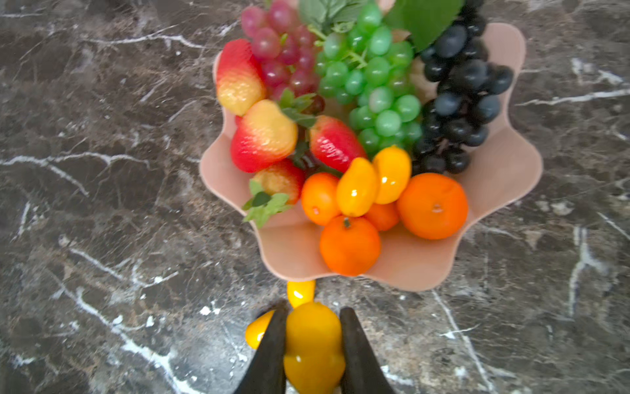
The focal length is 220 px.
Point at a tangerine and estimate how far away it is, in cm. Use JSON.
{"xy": [431, 204], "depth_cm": 14.4}
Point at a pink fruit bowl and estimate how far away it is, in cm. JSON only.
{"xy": [504, 173], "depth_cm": 15.3}
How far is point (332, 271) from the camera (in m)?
0.161
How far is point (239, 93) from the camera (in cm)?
17.3
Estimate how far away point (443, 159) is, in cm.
16.5
